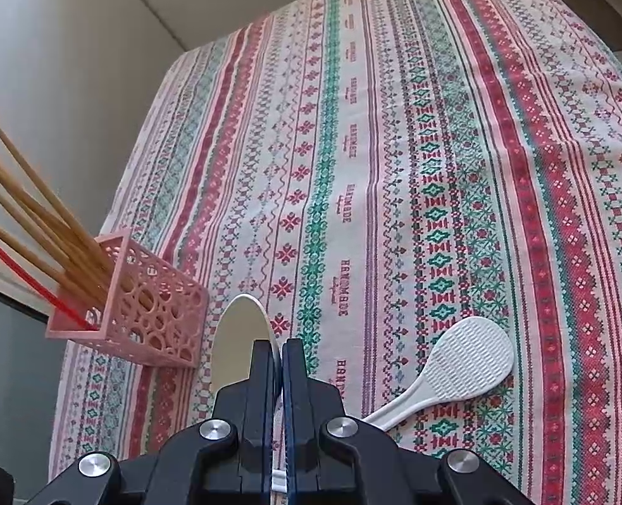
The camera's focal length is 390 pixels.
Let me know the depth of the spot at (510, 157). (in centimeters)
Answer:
25.5 centimetres.
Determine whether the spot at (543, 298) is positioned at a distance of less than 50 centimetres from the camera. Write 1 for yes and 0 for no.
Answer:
1
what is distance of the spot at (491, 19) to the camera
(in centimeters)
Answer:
33.7 centimetres.
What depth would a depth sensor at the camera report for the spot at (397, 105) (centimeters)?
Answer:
33.4 centimetres.
